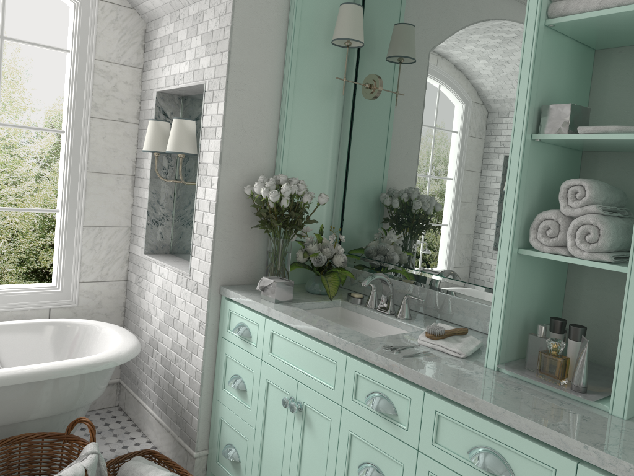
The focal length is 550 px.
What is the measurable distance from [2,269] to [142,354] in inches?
216

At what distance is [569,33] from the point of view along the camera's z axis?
2.02 m

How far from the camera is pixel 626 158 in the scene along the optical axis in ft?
6.87

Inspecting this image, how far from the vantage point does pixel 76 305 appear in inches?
147

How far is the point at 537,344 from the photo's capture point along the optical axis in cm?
484

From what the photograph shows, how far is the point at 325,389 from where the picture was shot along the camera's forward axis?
2.31 m

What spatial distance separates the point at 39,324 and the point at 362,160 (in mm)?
2184

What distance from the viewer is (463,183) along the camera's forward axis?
267cm

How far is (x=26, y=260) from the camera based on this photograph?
321 inches

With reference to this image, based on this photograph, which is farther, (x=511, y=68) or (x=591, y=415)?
(x=511, y=68)

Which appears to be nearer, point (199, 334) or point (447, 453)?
point (447, 453)

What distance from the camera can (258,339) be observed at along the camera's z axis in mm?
2719

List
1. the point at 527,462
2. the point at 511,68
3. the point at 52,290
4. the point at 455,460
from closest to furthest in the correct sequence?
the point at 527,462, the point at 455,460, the point at 511,68, the point at 52,290

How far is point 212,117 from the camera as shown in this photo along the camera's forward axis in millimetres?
3016

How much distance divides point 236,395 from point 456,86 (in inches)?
76.4

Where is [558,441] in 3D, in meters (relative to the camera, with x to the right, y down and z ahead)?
(0.67, 0.63, 1.52)

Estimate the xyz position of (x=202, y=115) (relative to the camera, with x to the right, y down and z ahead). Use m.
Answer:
(-0.65, -0.56, 3.10)

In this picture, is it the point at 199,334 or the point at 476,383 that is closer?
the point at 476,383

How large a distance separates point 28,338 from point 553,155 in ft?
9.98

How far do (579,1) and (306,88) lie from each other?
162 cm

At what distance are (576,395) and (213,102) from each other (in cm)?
223

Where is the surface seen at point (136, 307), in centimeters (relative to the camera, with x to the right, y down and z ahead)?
(-124, 63, 378)

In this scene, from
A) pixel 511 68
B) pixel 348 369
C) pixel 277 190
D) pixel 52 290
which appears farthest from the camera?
pixel 52 290
